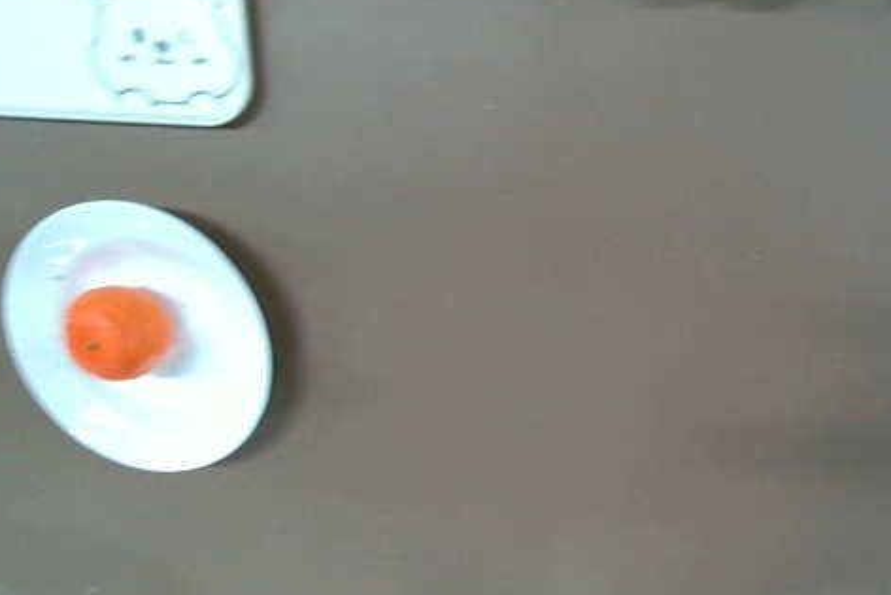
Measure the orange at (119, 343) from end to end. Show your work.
True size ≈ 7.0 cm
Edges: (119, 288), (119, 378)
Apparent size = 378 - 288 = 90 px
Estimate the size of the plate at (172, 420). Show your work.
True size ≈ 22.7 cm
Edges: (32, 230), (243, 441)
Apparent size = √((243 - 32)² + (441 - 230)²) = 298 px
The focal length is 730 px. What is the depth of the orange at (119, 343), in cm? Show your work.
Distance = focal length × true size / apparent size = 730 × 7.0 / 90 = 56.8 cm
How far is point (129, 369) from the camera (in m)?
0.563
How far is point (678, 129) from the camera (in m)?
0.503
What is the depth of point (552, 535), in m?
0.624
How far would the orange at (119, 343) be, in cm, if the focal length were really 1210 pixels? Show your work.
Distance = focal length × true size / apparent size = 1210 × 7.0 / 90 = 94.1 cm
